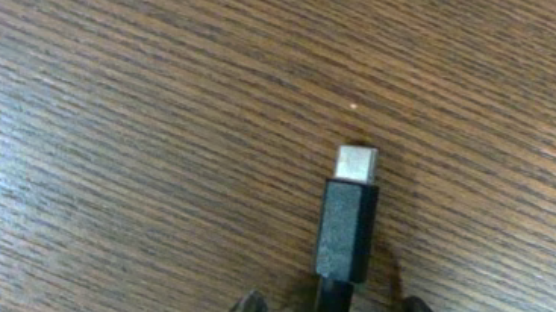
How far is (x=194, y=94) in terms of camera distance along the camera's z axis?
0.328ft

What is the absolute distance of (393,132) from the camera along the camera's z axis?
9.5cm

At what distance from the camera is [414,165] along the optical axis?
9.6 centimetres

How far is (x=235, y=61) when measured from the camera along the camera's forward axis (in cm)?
9.8

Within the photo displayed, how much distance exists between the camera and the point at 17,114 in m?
0.11

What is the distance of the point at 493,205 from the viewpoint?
94 mm

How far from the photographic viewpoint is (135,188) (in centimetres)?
10.4

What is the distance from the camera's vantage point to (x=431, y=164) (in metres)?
0.10

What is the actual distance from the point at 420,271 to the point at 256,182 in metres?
0.04

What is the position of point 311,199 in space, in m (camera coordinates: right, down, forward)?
(0.007, 0.009, 0.099)

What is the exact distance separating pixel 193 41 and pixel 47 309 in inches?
2.54

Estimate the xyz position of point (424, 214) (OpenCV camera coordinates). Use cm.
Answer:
(3.0, 1.2, 9.7)

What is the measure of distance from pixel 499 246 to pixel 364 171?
0.106ft

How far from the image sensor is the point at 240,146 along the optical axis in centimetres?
10.0

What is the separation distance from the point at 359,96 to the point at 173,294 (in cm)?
5.6

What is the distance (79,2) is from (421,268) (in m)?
0.09

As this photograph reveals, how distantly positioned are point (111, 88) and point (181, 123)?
0.02m

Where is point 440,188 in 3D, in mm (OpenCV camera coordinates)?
(32, 7, 95)
